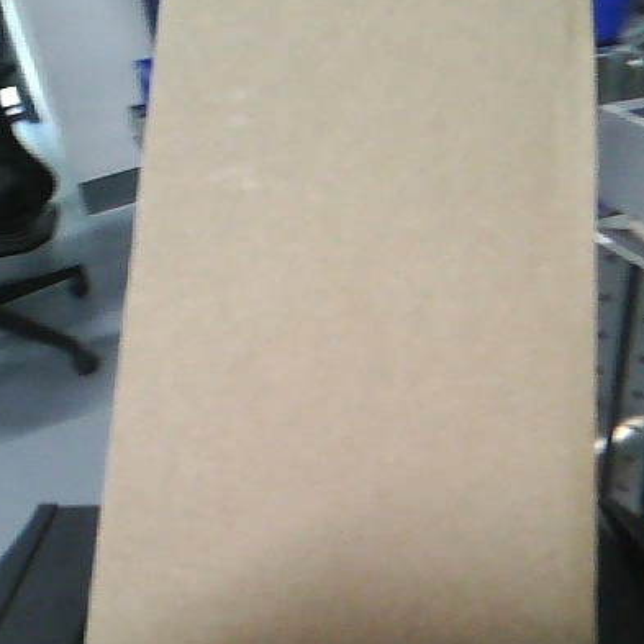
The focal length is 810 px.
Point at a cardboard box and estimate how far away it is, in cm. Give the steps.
Location: (348, 343)
Edges: (120, 360), (594, 360)
Apparent span = 594 - 120 = 474 px
Actual span ≈ 4.6 cm
Distance = focal length · actual span / apparent span = 810 · 4.6 / 474 = 7.9 cm
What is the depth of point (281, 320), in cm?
8.0
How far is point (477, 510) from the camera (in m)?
0.076
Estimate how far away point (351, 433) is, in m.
0.078
